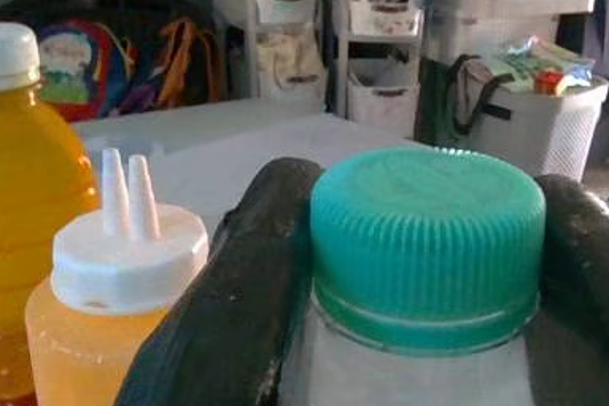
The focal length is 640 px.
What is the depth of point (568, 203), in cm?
8.6
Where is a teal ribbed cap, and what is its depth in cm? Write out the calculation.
Pixel: (428, 234)
Edge pixels: (315, 251), (541, 251)
Size in the image = 541 - 315 = 226 px
Physical size ≈ 2.8 cm
Distance = focal length · physical size / size in the image = 640 · 2.8 / 226 = 7.9 cm
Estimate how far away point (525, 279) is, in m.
0.079
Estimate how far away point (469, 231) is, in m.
0.073
